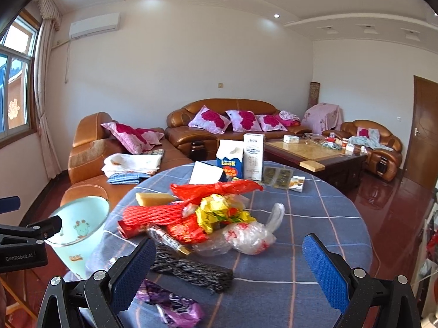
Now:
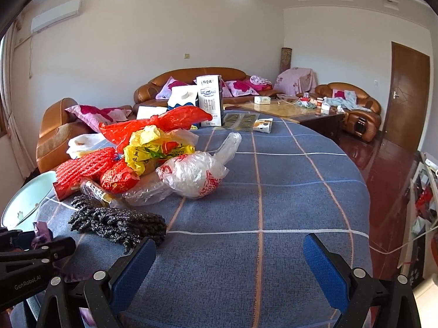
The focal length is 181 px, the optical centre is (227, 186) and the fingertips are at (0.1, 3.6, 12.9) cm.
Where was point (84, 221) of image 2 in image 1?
[166, 266]
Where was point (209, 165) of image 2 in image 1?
[264, 235]
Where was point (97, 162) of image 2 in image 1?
[170, 216]
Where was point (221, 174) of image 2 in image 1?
[271, 241]
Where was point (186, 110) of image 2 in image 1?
[245, 182]
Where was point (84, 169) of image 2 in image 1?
[155, 218]
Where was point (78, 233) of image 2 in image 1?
[156, 272]
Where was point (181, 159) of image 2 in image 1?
[244, 228]
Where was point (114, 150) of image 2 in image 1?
[183, 207]
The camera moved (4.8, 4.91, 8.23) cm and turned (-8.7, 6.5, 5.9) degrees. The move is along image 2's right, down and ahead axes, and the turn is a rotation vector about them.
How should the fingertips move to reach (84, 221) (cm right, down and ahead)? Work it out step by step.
Match in image 1: (166, 266)
Lens distortion: too large to triangulate
Depth by eye ~ 13.8 cm
Right of the camera ~ -14.5 cm
Down from the camera ~ 3.6 cm
Offset = (right, down, depth) - fingertips = (-14.5, 3.6, 13.8) - (0.1, 3.6, 12.9) = (-14.6, 0.0, 0.9) cm
Would closing now pinch that exact spot? no
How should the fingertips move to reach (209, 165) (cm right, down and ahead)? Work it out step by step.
Match in image 1: (264, 235)
Lens distortion: too large to triangulate
Depth by eye ~ 18.2 cm
Right of the camera = (x - centre x) * depth / focal length = (209 - 227) * 18.2 / 181 = -1.8 cm
Down from the camera = (y - centre y) * depth / focal length = (165 - 186) * 18.2 / 181 = -2.1 cm
Offset = (right, down, depth) - fingertips = (-1.8, -2.1, 18.2) - (0.1, 3.6, 12.9) = (-1.9, -5.7, 5.3) cm
Would closing now pinch that exact spot? no
